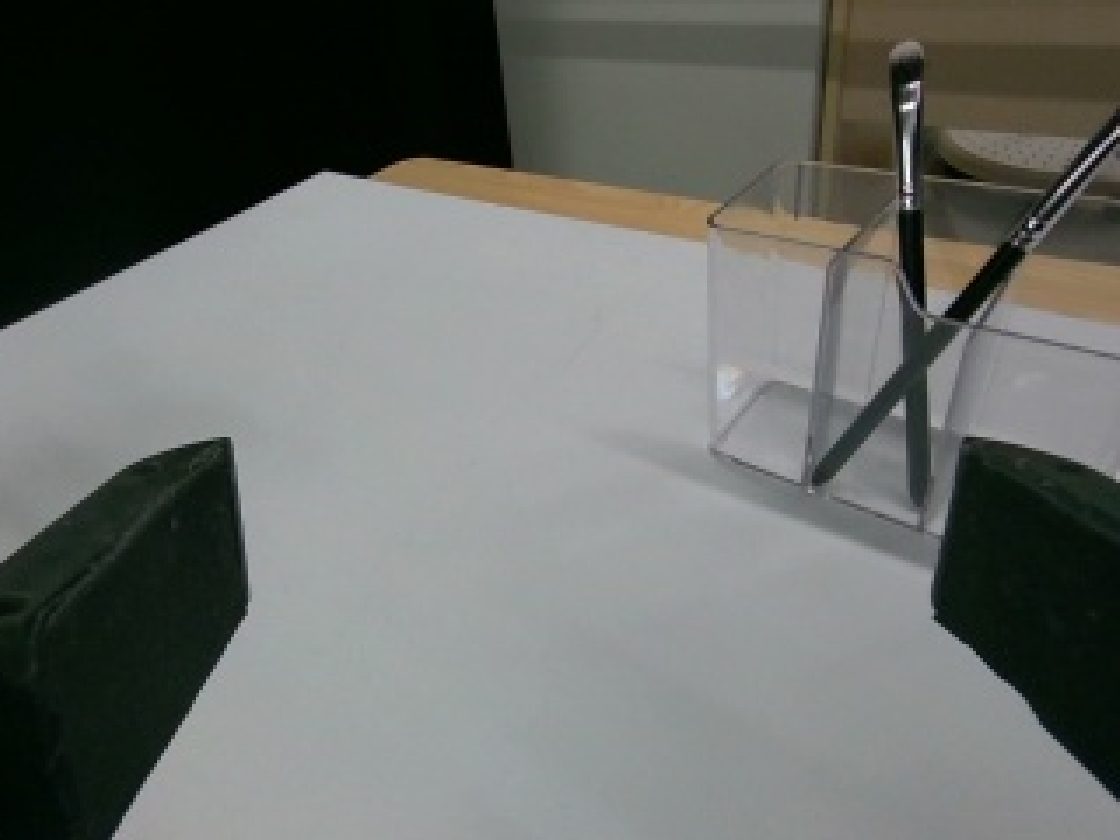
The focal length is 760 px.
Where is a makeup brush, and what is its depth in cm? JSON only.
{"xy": [1065, 190], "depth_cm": 21.8}
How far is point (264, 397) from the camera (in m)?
0.393
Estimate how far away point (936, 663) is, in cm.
22.3
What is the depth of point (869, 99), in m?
1.334
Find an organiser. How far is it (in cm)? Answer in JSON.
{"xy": [1044, 376], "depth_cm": 20.5}
